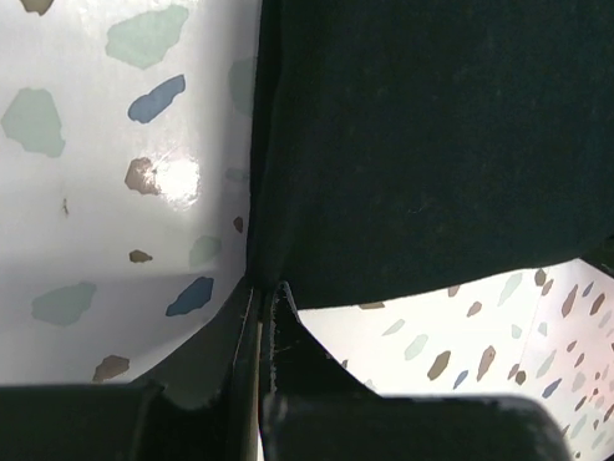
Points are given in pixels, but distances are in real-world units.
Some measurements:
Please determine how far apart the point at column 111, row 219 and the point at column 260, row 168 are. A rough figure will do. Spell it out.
four centimetres

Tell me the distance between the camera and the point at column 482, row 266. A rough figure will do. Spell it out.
twenty-one centimetres

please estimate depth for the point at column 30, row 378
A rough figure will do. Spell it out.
twelve centimetres

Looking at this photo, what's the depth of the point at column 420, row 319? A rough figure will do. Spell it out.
twenty-one centimetres

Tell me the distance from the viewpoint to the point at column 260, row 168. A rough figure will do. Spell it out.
fourteen centimetres

